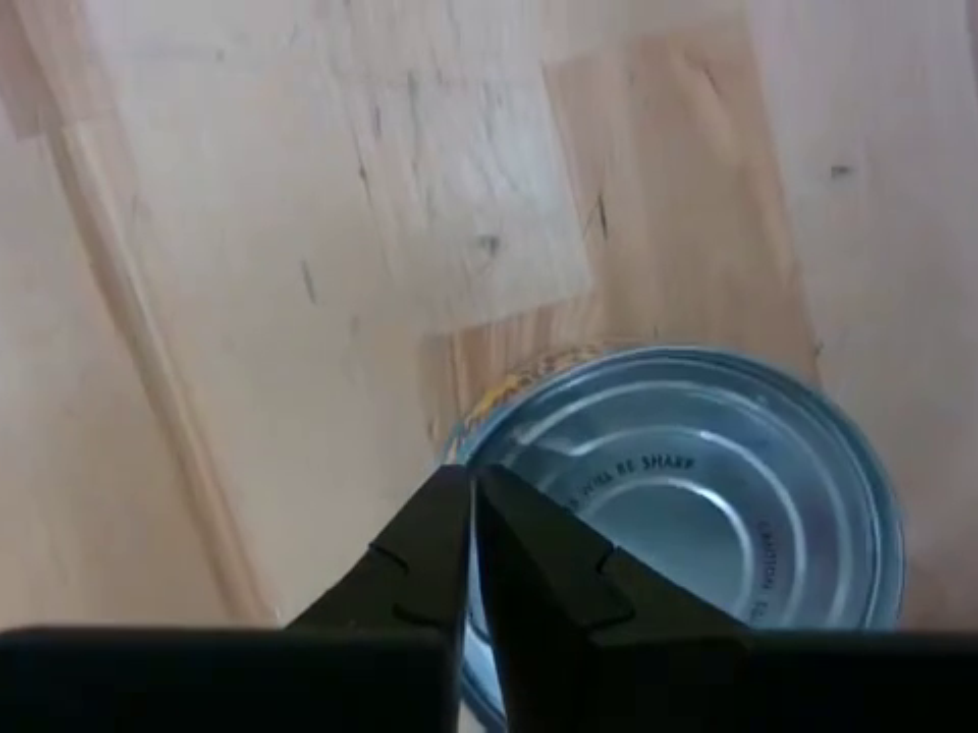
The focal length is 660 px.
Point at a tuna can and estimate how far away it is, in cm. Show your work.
Pixel: (677, 440)
Edges: (528, 369), (904, 574)
Span in the image = √((904 - 528)² + (574 - 369)²) = 428 px
Actual span ≈ 8.5 cm
Depth = focal length · actual span / span in the image = 660 · 8.5 / 428 = 13.1 cm
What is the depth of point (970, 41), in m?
0.14
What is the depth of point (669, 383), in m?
0.12
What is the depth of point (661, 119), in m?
0.14
